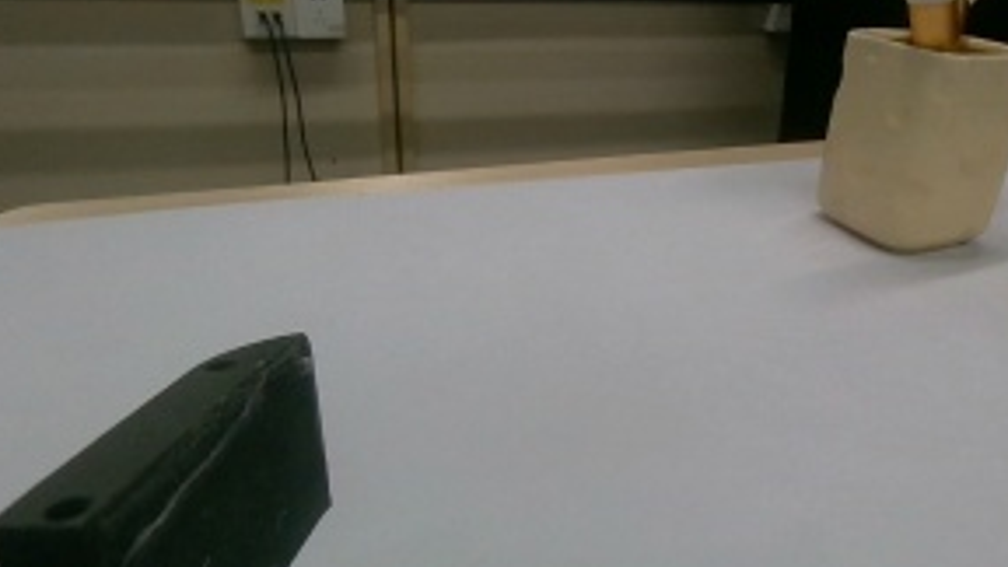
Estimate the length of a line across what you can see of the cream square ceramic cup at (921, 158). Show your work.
True span: about 10.5 cm
Edge pixels: (902, 251), (943, 53)
Apparent span = sqrt((943 - 902)^2 + (251 - 53)^2) = 202 px
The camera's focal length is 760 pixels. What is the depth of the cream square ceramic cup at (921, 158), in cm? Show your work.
Depth = focal length * true span / apparent span = 760 * 10.5 / 202 = 39.5 cm
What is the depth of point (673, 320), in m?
0.34
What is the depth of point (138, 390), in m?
0.27
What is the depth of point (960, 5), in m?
0.41
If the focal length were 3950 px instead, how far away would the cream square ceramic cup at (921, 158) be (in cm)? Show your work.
Depth = focal length * true span / apparent span = 3950 * 10.5 / 202 = 205.3 cm
